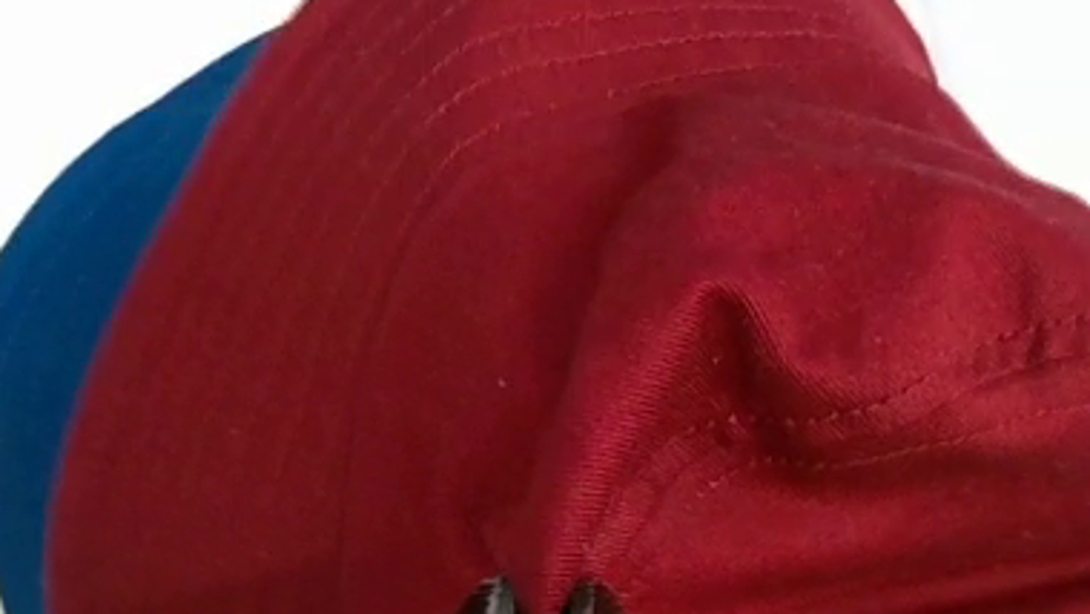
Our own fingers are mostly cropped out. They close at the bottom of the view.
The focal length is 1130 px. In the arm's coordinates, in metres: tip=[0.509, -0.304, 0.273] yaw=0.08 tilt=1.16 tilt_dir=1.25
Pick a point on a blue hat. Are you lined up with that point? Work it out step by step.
Blue hat: pixel (55, 282)
Spot straight below the gripper: (33, 594)
Offset right in the picture ≈ -0.028 m
Offset up in the picture ≈ 0.067 m
Picture right, in the arm's axes = (cos(yaw), sin(yaw)) = (cos(0.08), sin(0.08)) = (0.997, 0.080)
Picture up, in the arm's axes = (-sin(yaw), cos(yaw)) = (-0.080, 0.997)
Move = offset right · picture right + offset up · picture up = -0.028 · (0.997, 0.080) + 0.067 · (-0.080, 0.997) = (-0.033, 0.065) m
Goal = tip + move = (0.509, -0.304) + (-0.033, 0.065) = (0.476, -0.239) m
Distance to move = √((-0.033)² + 0.065²) = 0.073 m
Lined up (within 0.02 m)? 0.073 ≥ 0.02, so no
